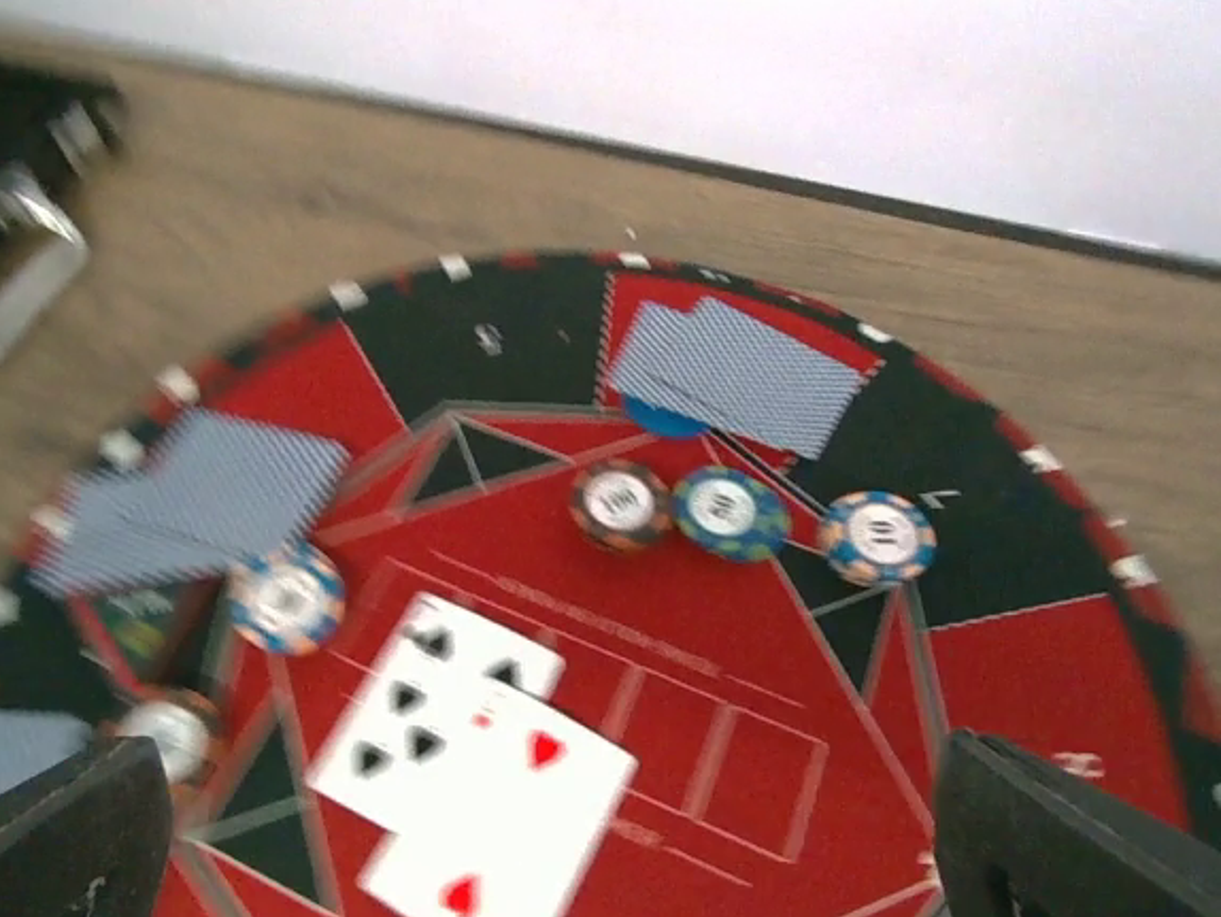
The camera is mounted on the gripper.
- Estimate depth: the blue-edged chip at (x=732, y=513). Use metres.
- It's roughly 0.346 m from the lens.
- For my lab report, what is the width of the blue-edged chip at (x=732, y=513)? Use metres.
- roughly 0.049 m
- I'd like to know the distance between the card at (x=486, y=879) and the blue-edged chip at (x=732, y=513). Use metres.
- It's about 0.170 m.
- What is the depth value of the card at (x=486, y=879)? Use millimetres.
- The depth is 281 mm.
